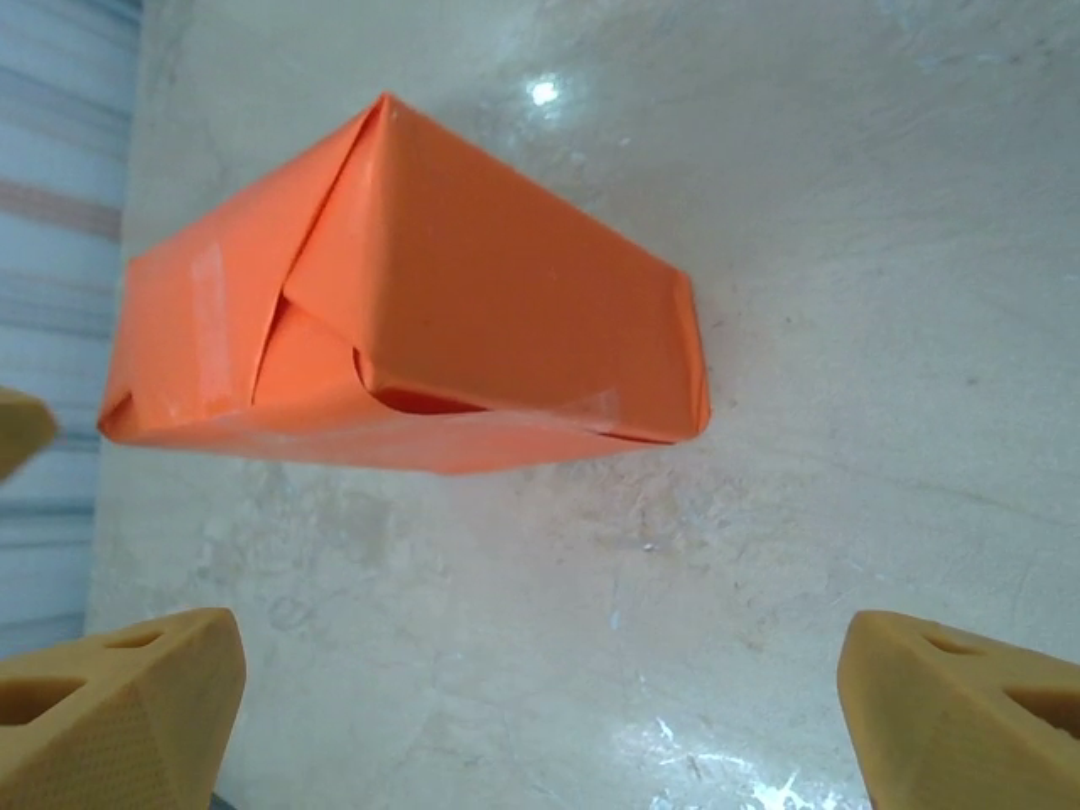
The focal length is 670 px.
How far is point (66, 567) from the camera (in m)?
0.657
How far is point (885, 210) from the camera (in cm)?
22.1
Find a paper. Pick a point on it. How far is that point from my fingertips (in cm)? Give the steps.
Where the fingertips would meet: at (540, 640), depth: about 9.4 cm
Paper: at (422, 287), depth: about 15.0 cm
Forward = object depth - fingertip depth = 15.0 - 9.4 = 5.6 cm
Right of the fingertips: about -2.6 cm
Down from the fingertips: about -5.9 cm
Total distance = sqrt(forward^2 + right^2 + down^2) = sqrt(5.6^2 + (-2.6)^2 + (-5.9)^2) = 8.5 cm
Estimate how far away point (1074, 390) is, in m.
0.186
